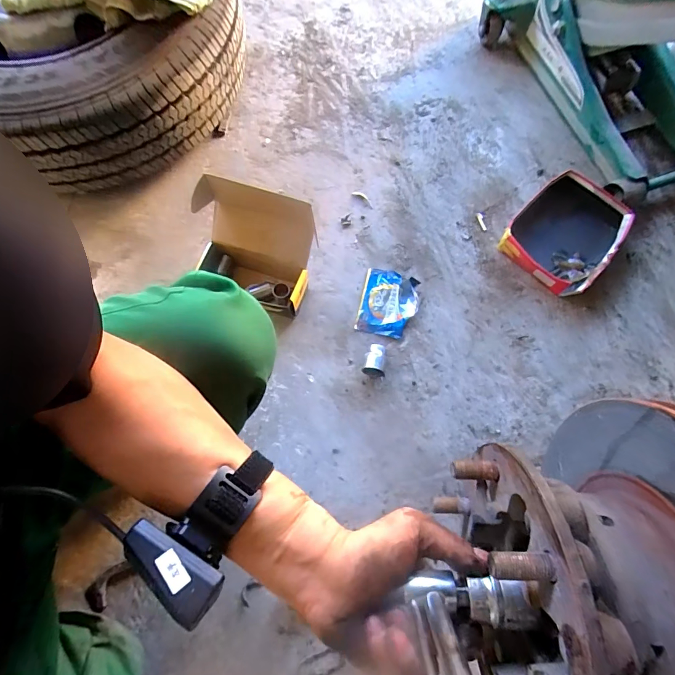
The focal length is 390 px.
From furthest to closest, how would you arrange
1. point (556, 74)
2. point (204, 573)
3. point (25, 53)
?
1. point (556, 74)
2. point (25, 53)
3. point (204, 573)

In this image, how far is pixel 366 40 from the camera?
0.898 metres

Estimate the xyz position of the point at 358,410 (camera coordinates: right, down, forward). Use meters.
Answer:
(0.034, 0.120, 0.647)

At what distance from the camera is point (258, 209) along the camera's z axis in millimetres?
613

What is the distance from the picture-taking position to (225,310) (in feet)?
1.082

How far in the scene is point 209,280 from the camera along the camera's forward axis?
0.371 metres

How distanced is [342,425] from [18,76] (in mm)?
730

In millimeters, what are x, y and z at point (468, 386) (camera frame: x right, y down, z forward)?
(220, 82, 657)

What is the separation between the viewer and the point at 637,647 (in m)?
0.198

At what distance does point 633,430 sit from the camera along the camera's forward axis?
272mm

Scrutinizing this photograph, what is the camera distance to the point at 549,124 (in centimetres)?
81.6

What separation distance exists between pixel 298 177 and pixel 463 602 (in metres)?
0.734

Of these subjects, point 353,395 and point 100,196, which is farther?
point 100,196

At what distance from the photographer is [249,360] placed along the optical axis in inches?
12.97

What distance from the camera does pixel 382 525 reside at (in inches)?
10.87

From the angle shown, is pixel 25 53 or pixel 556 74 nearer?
pixel 25 53

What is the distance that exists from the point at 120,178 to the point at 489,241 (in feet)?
2.274

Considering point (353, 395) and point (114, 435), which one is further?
point (353, 395)

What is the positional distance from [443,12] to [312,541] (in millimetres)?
1123

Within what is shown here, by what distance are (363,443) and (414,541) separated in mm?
361

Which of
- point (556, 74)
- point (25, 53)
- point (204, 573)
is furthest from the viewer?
point (556, 74)

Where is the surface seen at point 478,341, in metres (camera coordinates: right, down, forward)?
(0.245, 0.007, 0.684)

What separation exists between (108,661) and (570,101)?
119.7 centimetres
